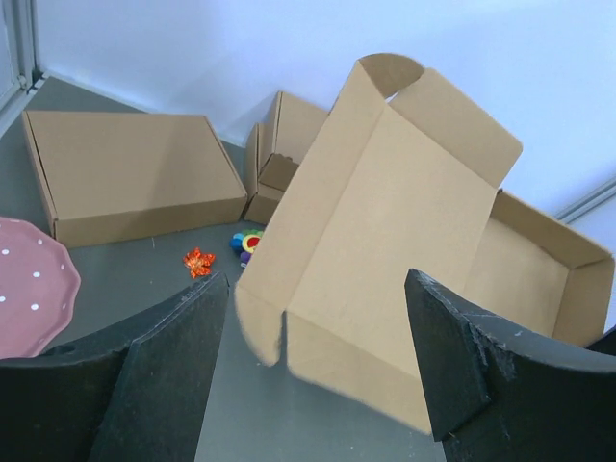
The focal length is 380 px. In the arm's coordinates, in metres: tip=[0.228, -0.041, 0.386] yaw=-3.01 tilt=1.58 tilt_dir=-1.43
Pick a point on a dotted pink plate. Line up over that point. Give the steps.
Dotted pink plate: at (29, 289)
Spot straight below the gripper: (156, 449)
Gap right in the image ~ -0.183 m
Gap up in the image ~ 0.141 m
Image right, in the arm's axes = (cos(yaw), sin(yaw)) = (cos(-3.01), sin(-3.01)) = (-0.991, -0.131)
Image up, in the arm's axes = (-sin(yaw), cos(yaw)) = (0.131, -0.991)
Move = gap right * image right + gap up * image up = -0.183 * (-0.991, -0.131) + 0.141 * (0.131, -0.991) = (0.200, -0.116) m
New position = tip + move = (0.228, -0.041) + (0.200, -0.116) = (0.428, -0.157) m
Length of the move = sqrt(0.200**2 + (-0.116)**2) = 0.231 m
Lined up before the move (within 0.02 m)? 0.231 >= 0.02, so no
